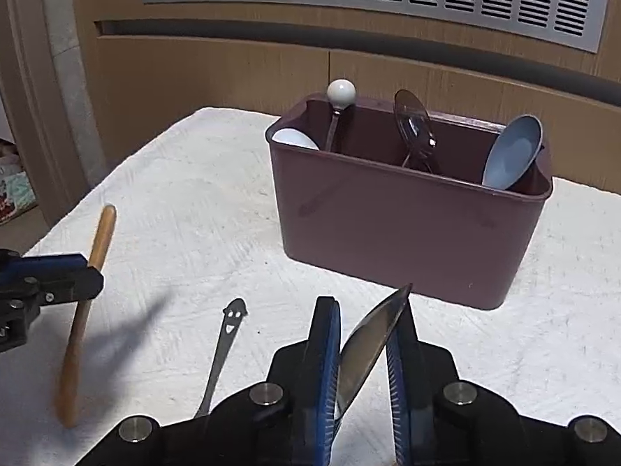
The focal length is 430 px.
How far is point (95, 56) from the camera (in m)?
0.620
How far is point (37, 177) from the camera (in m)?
0.679
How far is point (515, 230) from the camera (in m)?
0.252
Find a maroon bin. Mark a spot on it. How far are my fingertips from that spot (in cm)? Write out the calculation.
Where the fingertips would meet: pixel (366, 317), depth ≈ 12.9 cm
Maroon bin: pixel (355, 214), depth ≈ 28.6 cm
Forward = object depth − fingertip depth = 28.6 − 12.9 = 15.7 cm
Right of the fingertips ≈ -0.6 cm
Down from the fingertips ≈ -2.6 cm
Distance = √(forward² + right² + down²) = √(15.7² + (-0.6)² + (-2.6)²) = 15.9 cm
